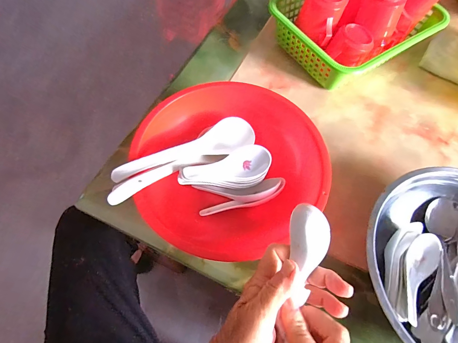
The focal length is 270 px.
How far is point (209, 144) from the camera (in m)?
0.353
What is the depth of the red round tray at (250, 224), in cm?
37.6
